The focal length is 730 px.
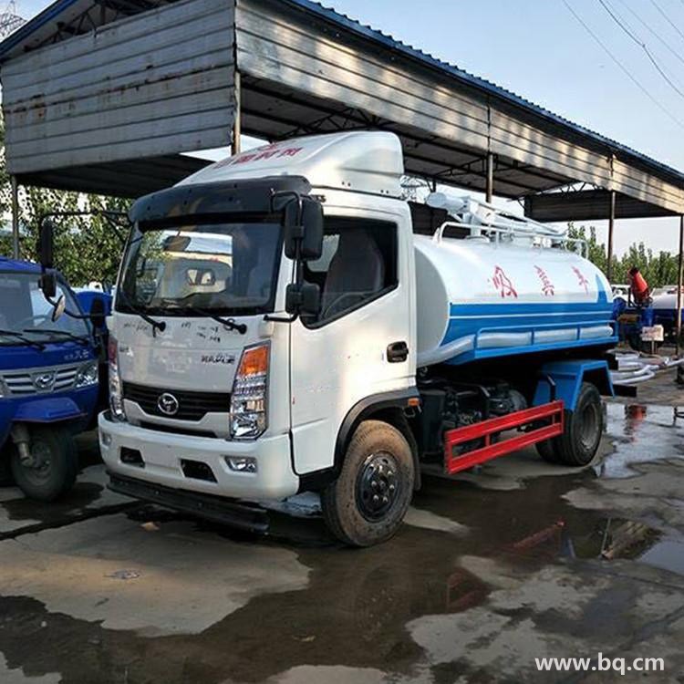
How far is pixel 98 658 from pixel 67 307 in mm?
4248

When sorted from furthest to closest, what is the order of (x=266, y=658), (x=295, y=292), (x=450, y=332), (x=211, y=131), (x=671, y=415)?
(x=671, y=415) → (x=211, y=131) → (x=450, y=332) → (x=295, y=292) → (x=266, y=658)

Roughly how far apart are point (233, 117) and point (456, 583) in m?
4.97

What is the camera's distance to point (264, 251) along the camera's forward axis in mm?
4609

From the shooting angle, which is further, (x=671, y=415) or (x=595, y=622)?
(x=671, y=415)

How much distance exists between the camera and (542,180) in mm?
16578

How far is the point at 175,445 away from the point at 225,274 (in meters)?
1.14

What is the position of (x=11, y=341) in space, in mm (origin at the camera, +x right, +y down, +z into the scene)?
(-2870, -4, 6305)

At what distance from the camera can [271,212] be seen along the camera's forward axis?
4.54 meters

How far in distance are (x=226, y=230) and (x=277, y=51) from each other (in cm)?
360

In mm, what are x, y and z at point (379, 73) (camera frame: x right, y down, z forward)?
(466, -3305, 8938)

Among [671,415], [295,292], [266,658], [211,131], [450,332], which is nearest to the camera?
[266,658]

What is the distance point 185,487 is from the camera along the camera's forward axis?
15.5 ft

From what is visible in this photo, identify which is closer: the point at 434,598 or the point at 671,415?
the point at 434,598

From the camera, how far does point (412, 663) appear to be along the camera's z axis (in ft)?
11.9

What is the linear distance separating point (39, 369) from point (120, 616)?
9.68 ft

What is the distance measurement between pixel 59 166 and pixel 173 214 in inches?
218

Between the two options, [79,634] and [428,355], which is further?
[428,355]

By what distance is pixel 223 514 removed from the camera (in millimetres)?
4641

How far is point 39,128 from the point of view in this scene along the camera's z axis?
9.87 m

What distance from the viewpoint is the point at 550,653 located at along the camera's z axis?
3730 mm

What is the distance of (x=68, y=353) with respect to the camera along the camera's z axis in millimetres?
6699

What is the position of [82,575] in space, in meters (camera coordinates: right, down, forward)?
(-1.70, 1.53, 4.76)
